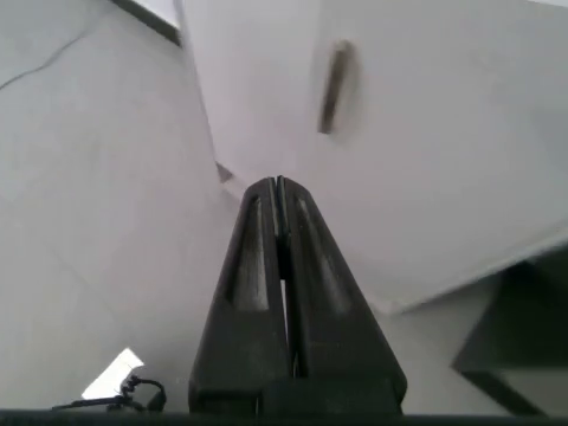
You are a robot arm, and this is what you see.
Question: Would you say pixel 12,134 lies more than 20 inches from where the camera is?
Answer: yes

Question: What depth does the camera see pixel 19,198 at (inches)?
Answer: roughly 39.8 inches

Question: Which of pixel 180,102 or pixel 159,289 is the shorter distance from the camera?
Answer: pixel 159,289

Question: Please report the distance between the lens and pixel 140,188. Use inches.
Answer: roughly 39.2 inches

